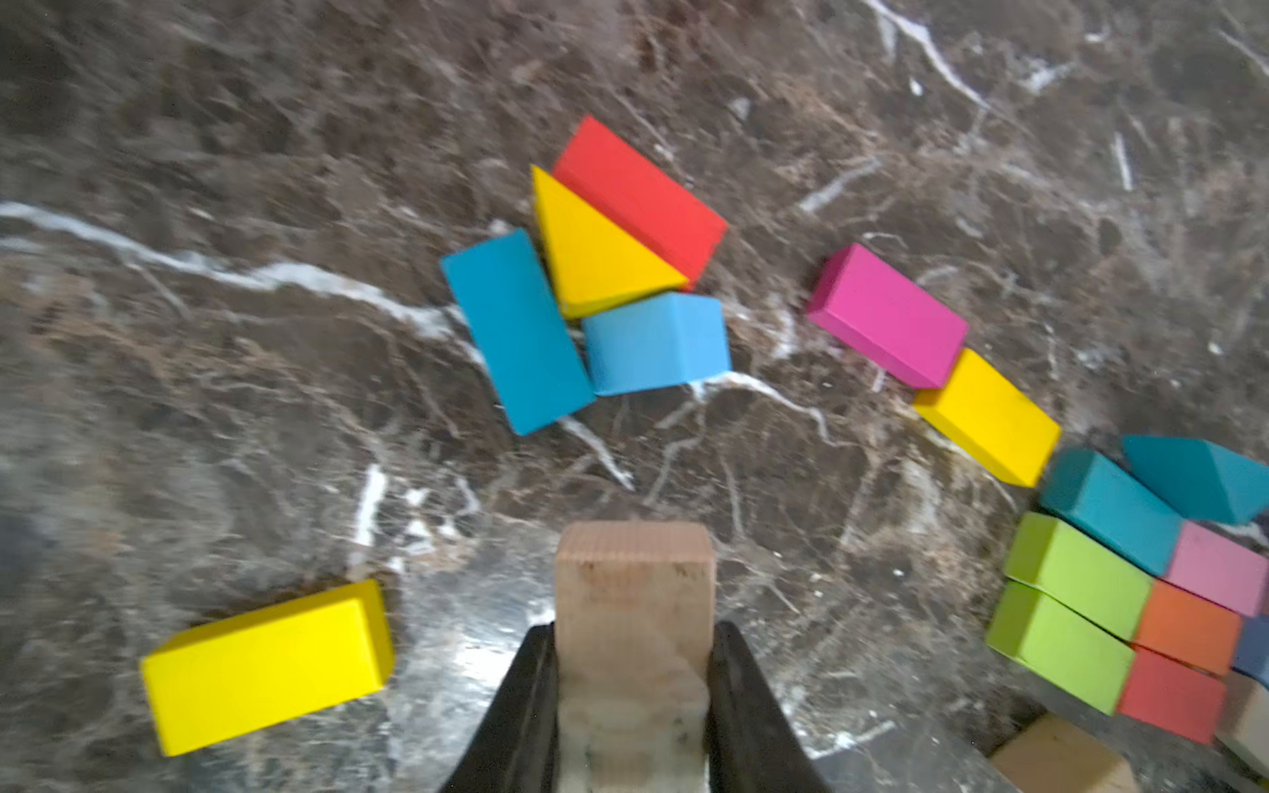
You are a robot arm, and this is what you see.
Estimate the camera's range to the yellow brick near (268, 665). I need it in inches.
About 5.3 inches.
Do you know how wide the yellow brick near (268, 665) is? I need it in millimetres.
I'd say 33 millimetres.
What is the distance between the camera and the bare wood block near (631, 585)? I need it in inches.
3.1 inches or so.
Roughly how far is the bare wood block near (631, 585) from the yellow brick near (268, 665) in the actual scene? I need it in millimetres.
132 millimetres
